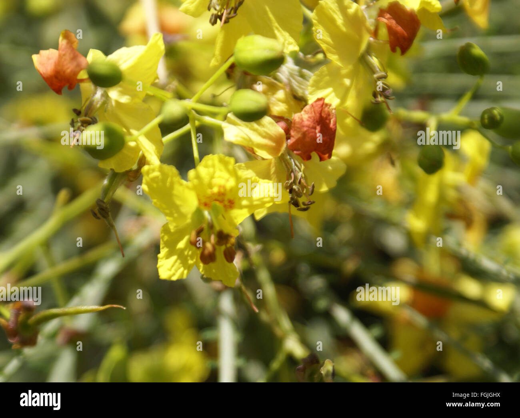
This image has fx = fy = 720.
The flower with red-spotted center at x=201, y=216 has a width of 0.8 inches.
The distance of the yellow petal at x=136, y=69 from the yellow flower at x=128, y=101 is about 0.2 inches.
